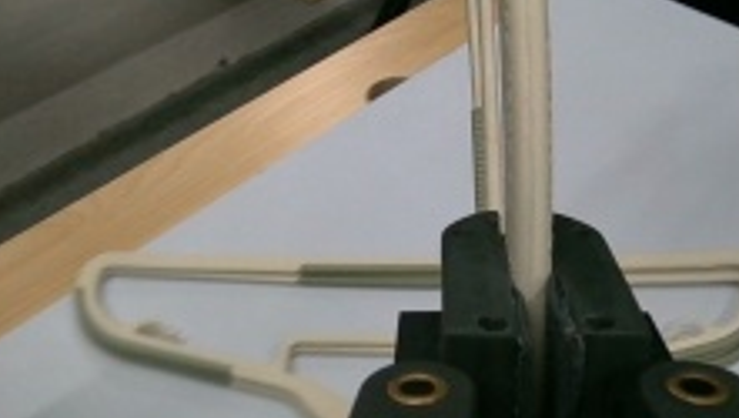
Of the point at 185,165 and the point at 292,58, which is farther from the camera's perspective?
the point at 292,58

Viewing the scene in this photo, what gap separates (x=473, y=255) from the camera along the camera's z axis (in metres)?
0.095

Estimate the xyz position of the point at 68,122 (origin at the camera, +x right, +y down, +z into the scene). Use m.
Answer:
(-0.629, -0.182, 1.604)

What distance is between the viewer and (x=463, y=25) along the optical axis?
676mm

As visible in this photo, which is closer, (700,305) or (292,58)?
(700,305)

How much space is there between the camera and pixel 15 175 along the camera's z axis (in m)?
1.494

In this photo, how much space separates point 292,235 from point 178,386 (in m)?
0.122

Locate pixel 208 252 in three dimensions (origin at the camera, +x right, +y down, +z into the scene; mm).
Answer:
(-102, 28, 479)

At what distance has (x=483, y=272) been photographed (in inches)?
3.56

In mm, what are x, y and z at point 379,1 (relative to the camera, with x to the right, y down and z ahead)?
(30, -523, 1857)

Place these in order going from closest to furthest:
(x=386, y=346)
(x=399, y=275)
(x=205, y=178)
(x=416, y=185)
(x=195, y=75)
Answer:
(x=386, y=346) → (x=399, y=275) → (x=416, y=185) → (x=205, y=178) → (x=195, y=75)

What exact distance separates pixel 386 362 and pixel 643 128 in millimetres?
271

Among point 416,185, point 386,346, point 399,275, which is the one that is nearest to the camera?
point 386,346

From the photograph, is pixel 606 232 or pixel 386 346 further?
pixel 606 232

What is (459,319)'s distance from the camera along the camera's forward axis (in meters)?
0.080

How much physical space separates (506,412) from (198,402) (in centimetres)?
35.1

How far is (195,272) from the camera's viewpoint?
0.463m

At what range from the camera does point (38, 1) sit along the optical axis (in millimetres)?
1958

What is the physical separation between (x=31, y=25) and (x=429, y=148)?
165.8 cm

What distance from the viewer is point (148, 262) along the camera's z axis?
0.467m

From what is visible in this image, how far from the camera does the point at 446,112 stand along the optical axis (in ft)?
1.830

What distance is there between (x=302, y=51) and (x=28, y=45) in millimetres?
656

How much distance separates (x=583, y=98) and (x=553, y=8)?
0.131 meters
